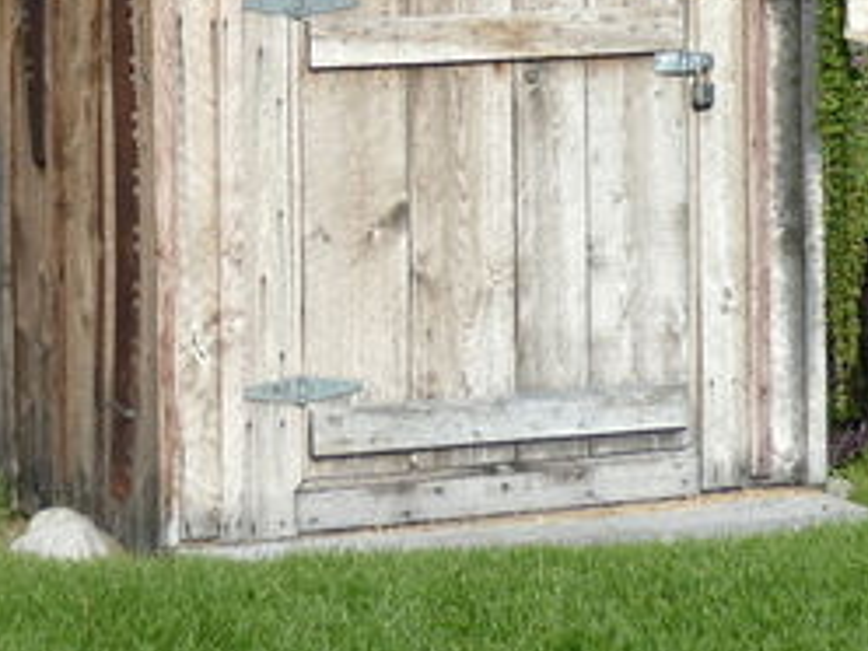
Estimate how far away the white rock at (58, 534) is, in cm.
693.0
